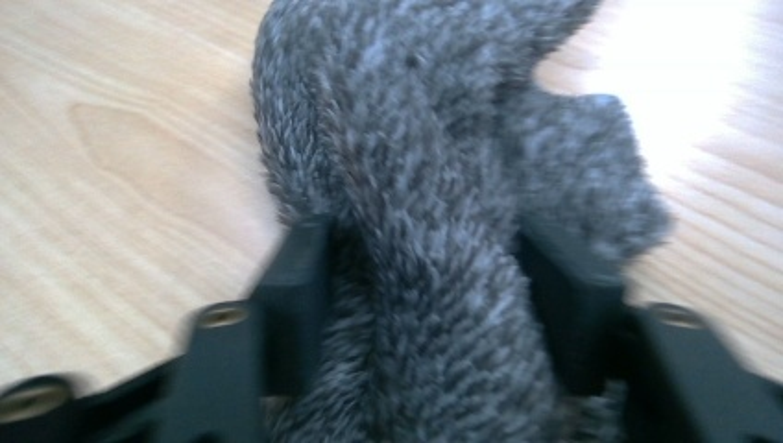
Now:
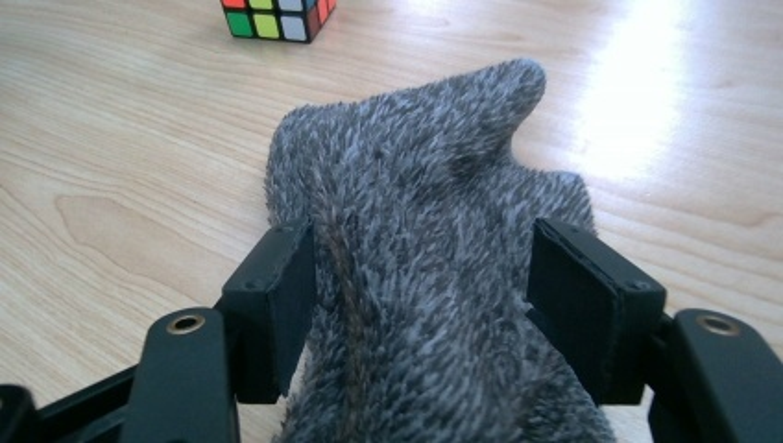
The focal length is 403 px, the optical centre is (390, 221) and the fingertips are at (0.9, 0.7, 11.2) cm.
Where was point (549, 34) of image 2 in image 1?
out of view
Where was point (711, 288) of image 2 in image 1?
out of view
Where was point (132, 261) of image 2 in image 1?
[167, 197]
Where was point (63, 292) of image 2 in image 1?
[82, 228]
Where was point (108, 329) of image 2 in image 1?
[138, 283]
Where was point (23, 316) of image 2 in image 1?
[33, 253]
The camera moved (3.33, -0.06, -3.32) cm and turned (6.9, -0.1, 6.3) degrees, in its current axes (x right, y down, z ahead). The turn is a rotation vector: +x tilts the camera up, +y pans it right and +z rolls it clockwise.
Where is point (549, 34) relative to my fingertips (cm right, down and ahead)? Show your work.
Match in image 1: out of view, so can't triangulate
Depth ~ 25.5 cm
Right of the camera ~ 10.2 cm
Down from the camera ~ -12.0 cm
From the fingertips = (right, down, depth) - fingertips = (10.2, -12.0, 25.5) - (0.9, 0.7, 11.2) = (9.3, -12.7, 14.3) cm
Between the fingers? no
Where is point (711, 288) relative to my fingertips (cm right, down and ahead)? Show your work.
Match in image 1: out of view, so can't triangulate
Depth ~ 14.3 cm
Right of the camera = (x - centre x) * depth / focal length = (711 - 390) * 14.3 / 403 = 11.4 cm
Down from the camera = (y - centre y) * depth / focal length = (288 - 221) * 14.3 / 403 = 2.4 cm
From the fingertips = (right, down, depth) - fingertips = (11.4, 2.4, 14.3) - (0.9, 0.7, 11.2) = (10.5, 1.7, 3.1) cm
Between the fingers? no
